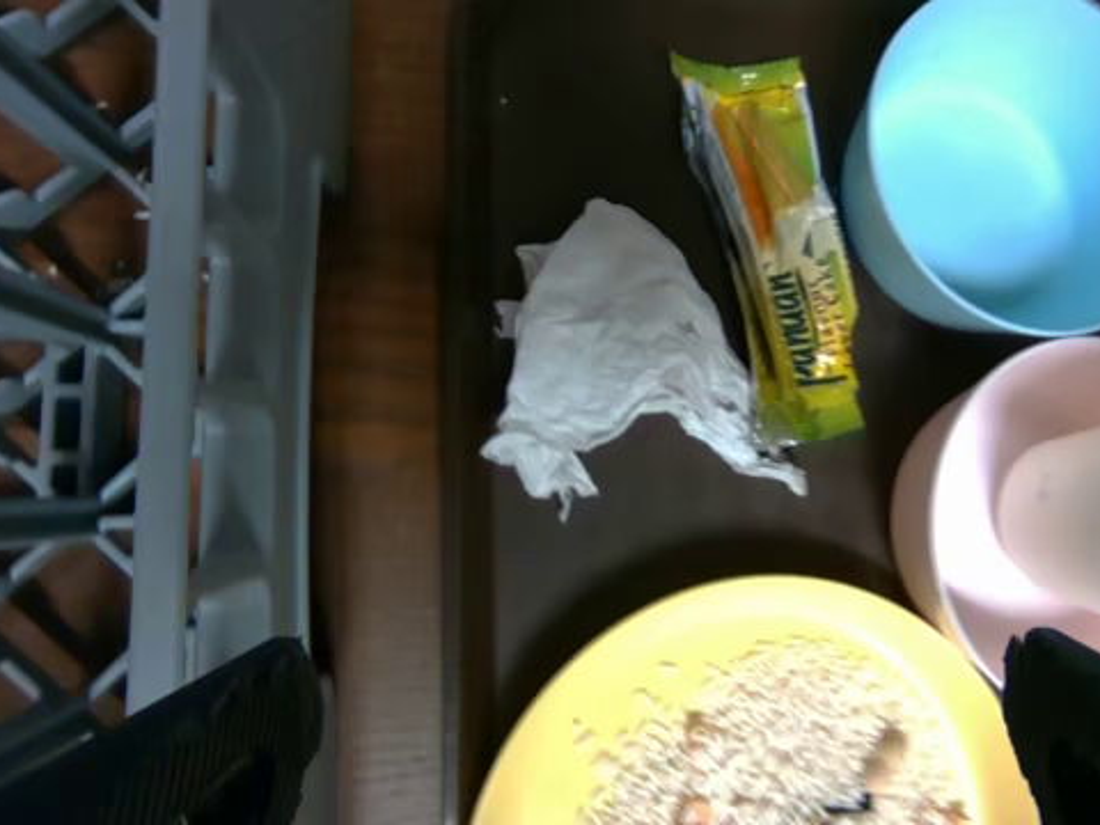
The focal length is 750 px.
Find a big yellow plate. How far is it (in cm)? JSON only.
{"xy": [700, 629], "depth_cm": 24.2}
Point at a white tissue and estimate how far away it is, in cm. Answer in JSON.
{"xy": [624, 356], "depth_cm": 22.6}
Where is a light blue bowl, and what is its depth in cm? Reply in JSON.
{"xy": [1025, 191], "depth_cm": 28.5}
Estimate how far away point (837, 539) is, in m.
0.26
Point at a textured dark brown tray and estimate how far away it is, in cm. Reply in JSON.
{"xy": [567, 106], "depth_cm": 25.5}
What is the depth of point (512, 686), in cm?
23.2
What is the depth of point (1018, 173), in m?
0.29
